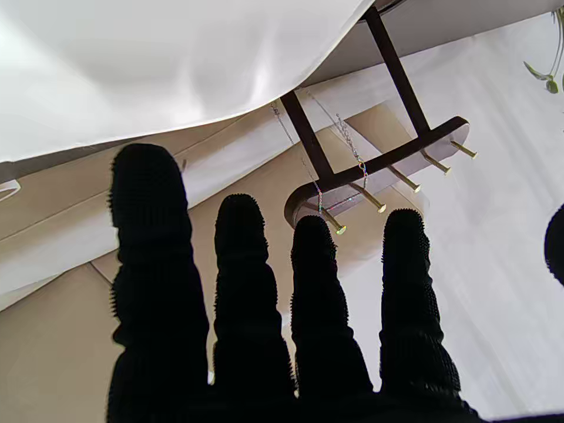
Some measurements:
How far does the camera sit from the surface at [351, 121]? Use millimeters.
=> approx. 551 millimeters
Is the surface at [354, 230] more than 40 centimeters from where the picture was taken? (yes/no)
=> yes
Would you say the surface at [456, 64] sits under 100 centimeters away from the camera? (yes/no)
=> yes
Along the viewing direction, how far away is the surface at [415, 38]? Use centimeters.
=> approx. 54.8 centimeters
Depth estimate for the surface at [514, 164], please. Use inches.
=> approx. 26.6 inches
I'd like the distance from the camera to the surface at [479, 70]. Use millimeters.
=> approx. 708 millimeters
